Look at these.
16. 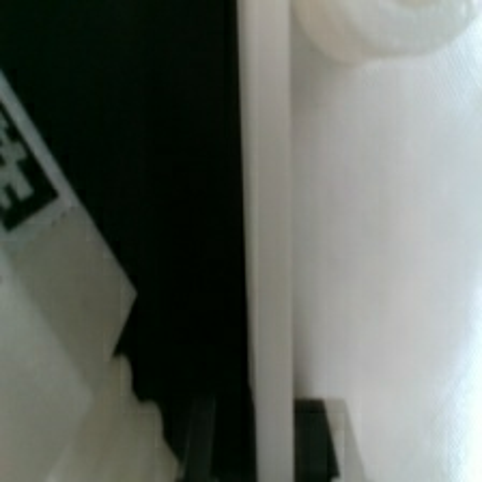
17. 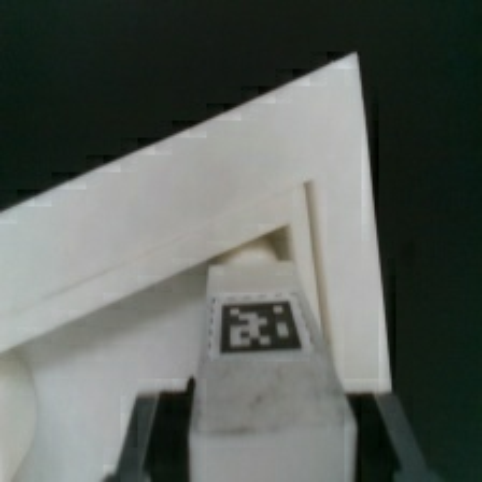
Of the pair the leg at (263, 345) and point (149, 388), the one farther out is point (149, 388).
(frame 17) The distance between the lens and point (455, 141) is 15 cm.
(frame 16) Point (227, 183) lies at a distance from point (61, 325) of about 4 cm.
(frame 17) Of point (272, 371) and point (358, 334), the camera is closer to point (272, 371).
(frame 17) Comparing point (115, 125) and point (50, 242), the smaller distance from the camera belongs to point (50, 242).
